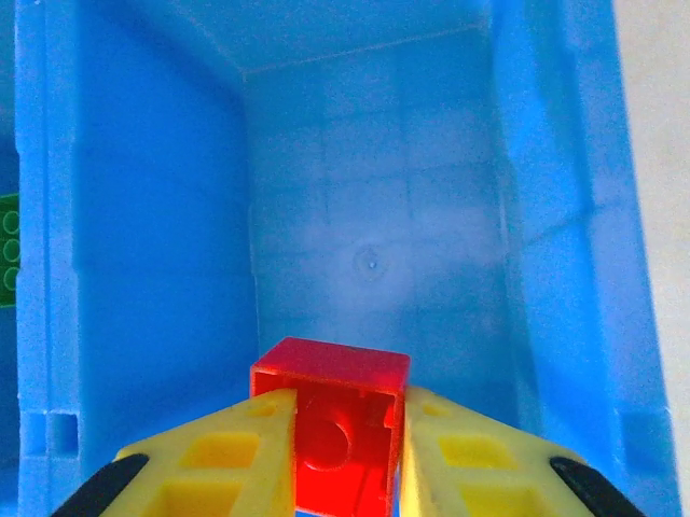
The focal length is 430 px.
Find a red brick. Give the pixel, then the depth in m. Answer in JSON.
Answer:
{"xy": [336, 431], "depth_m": 0.084}

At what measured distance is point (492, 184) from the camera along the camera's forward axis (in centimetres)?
19.4

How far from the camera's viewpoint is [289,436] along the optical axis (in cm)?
7.2

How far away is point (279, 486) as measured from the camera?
0.06 metres

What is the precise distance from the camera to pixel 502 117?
0.18m

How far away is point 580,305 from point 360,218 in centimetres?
12.4

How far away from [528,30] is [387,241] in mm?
105

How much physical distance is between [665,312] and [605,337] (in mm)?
126

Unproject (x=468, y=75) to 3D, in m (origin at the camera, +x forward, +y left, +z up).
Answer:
(0.200, -0.059, 0.087)

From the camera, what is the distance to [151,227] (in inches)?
5.89

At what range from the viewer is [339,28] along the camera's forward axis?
0.19 meters

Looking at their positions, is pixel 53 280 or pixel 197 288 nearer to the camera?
pixel 53 280

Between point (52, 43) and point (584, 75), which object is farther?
point (52, 43)

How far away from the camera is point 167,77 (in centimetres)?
16.1

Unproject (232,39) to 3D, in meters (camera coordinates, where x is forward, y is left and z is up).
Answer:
(0.192, 0.051, 0.100)

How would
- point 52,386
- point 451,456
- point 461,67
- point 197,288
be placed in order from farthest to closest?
1. point 461,67
2. point 197,288
3. point 52,386
4. point 451,456

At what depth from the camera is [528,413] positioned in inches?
6.99

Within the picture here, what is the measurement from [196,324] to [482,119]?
0.513 feet
